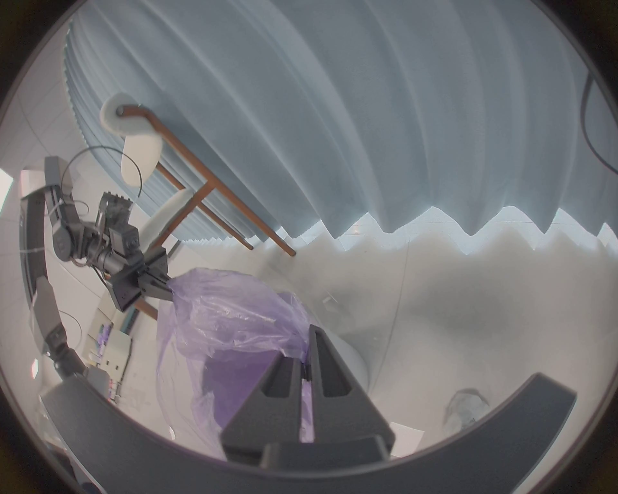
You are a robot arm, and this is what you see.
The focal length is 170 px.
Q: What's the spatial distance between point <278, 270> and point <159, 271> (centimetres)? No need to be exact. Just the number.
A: 48
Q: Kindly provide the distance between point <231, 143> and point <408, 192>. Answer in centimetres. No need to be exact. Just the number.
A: 50
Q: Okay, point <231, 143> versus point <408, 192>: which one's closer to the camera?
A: point <408, 192>
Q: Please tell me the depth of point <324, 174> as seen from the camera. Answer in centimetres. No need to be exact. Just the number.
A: 40
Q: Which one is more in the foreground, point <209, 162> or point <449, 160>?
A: point <449, 160>
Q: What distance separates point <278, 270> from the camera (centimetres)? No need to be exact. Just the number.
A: 65
